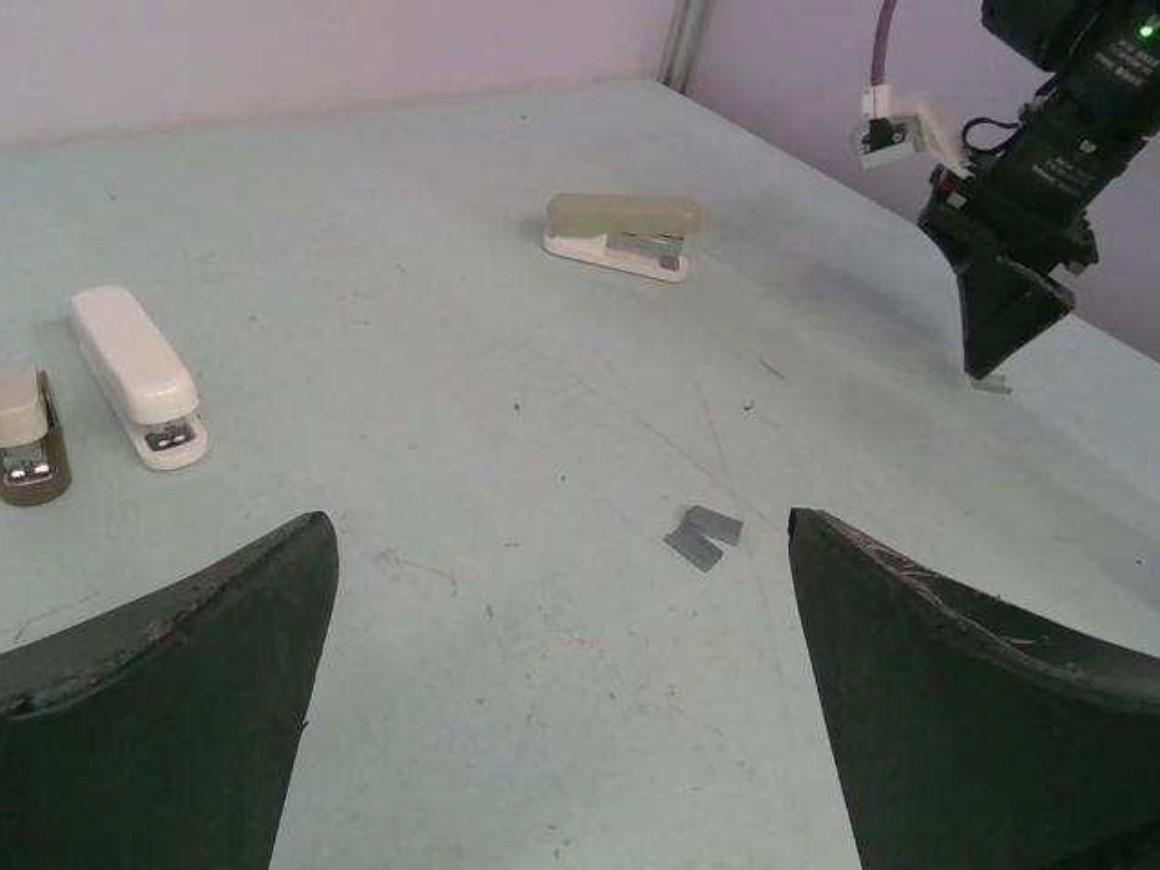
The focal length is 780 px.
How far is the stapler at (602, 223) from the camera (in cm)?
54.8
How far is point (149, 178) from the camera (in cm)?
53.3
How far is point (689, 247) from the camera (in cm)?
60.7
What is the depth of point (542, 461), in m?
0.404
